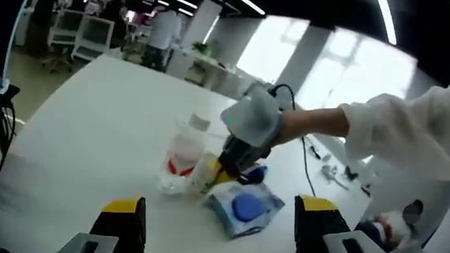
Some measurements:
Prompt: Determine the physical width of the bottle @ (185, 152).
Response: 5 centimeters

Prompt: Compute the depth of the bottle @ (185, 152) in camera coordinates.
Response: 27 centimeters

